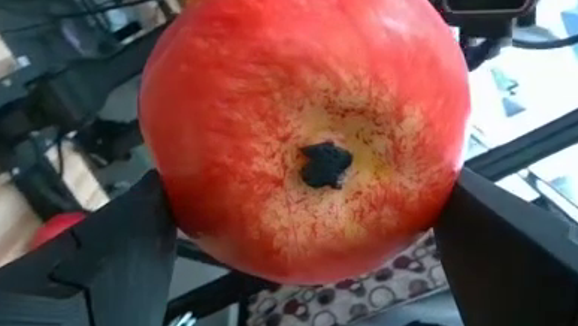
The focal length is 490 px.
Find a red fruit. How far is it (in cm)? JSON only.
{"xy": [303, 88], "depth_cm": 8.4}
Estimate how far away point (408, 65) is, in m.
0.08
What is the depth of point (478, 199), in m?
0.09
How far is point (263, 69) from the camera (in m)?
0.08
